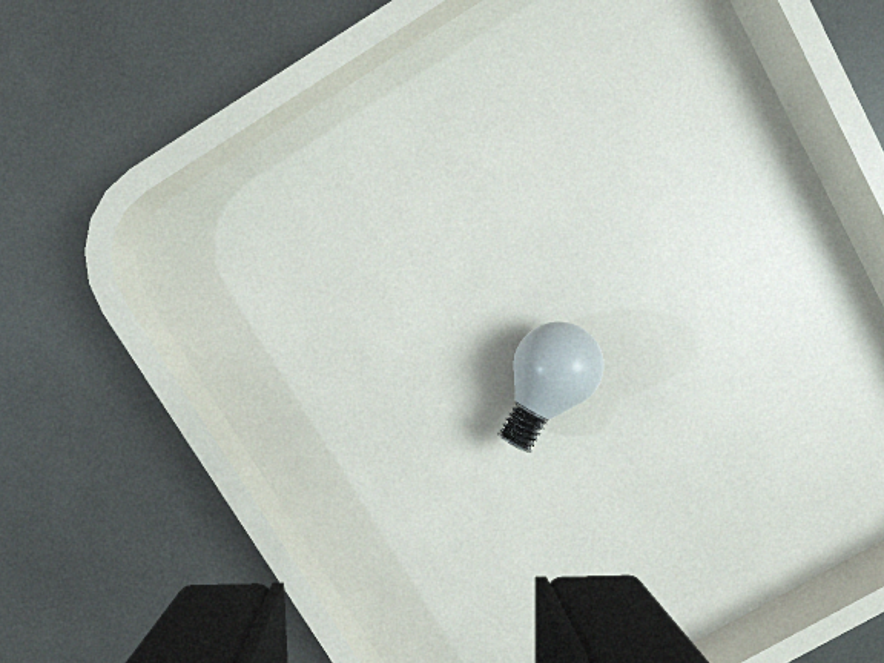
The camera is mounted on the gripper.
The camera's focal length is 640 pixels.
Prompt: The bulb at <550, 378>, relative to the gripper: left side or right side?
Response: right

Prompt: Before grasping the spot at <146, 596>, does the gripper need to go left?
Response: yes

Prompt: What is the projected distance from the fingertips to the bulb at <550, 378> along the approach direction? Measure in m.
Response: 0.090 m

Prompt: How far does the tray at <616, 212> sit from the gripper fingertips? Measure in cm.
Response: 15.3 cm

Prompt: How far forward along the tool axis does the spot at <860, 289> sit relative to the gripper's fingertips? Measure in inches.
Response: 4.5 in

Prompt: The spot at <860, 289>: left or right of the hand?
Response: right

